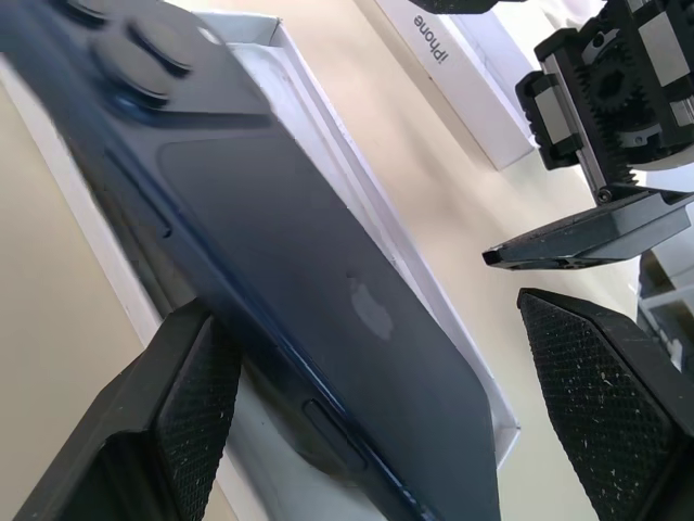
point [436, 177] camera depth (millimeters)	238
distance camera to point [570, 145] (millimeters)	149
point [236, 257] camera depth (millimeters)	76
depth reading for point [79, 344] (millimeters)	108
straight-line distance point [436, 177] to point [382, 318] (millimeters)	150
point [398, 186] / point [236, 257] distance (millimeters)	149
